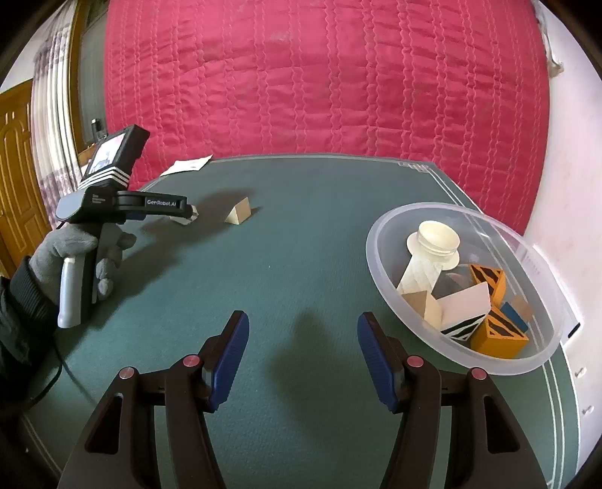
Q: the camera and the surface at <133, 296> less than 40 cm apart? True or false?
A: true
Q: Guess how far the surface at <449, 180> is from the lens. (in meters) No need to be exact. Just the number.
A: 0.42
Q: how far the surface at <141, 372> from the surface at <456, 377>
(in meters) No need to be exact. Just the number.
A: 0.20
